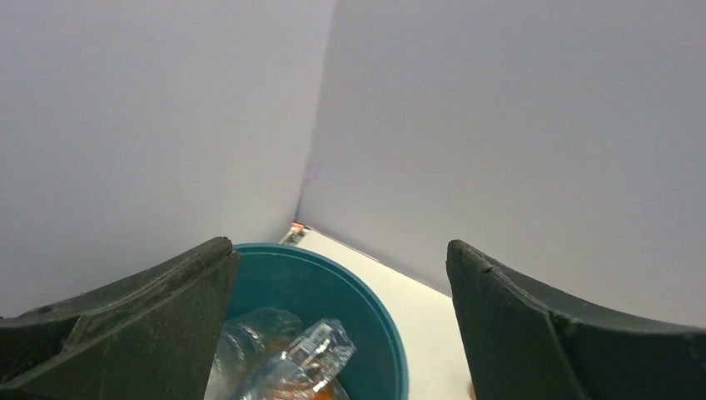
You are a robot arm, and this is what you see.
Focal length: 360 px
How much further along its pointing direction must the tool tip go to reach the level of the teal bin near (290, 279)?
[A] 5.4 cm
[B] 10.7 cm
[B]
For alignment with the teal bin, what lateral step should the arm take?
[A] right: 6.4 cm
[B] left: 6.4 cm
[B]
